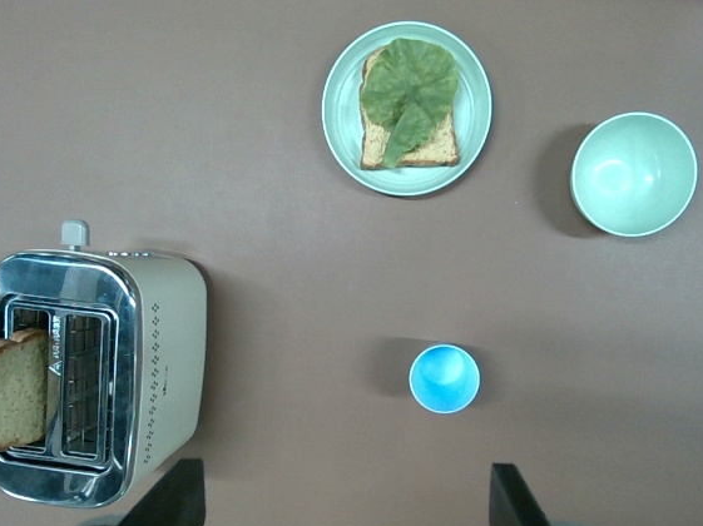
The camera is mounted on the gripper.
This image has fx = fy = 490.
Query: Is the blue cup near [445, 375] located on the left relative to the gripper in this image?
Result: No.
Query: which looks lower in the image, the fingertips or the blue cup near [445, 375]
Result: The fingertips.
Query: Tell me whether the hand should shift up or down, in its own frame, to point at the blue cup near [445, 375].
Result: Down.
